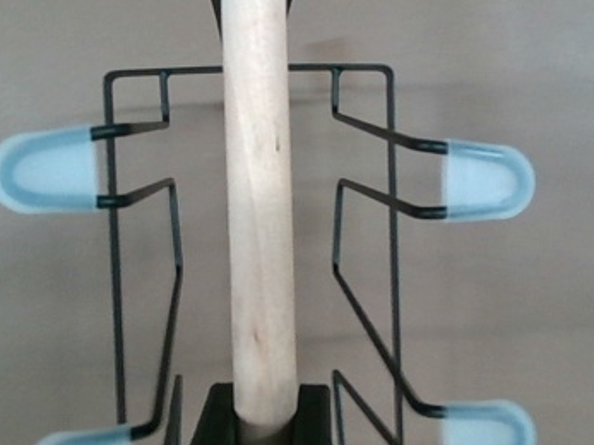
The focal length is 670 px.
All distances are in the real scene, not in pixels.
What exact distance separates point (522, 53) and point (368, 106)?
0.306 ft

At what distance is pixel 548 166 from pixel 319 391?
0.870ft

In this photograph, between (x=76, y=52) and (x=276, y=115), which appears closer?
(x=276, y=115)

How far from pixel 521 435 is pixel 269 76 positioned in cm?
11.1

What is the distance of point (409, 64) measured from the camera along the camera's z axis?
373 millimetres

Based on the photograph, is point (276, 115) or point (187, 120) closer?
point (276, 115)

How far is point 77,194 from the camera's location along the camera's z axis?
14.8cm

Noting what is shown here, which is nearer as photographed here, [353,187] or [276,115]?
[276,115]

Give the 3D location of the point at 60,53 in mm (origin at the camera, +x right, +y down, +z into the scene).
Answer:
(-136, -97, 377)

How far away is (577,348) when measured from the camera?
0.387 meters

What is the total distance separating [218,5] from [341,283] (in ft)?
0.872

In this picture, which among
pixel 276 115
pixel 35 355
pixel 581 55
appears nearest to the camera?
pixel 276 115

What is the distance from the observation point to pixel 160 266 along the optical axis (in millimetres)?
388

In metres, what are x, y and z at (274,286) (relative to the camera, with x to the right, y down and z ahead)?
(-0.004, 0.013, 0.136)

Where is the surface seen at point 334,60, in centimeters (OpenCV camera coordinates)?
(2.2, -9.3, 37.4)

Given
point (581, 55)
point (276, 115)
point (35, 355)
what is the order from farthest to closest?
point (35, 355)
point (581, 55)
point (276, 115)

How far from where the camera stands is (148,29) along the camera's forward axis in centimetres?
37.4

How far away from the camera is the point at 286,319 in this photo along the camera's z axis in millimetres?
139

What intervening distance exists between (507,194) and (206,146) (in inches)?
9.69

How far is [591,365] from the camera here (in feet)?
1.271

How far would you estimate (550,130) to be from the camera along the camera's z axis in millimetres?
374

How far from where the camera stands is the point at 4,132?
38.3 centimetres
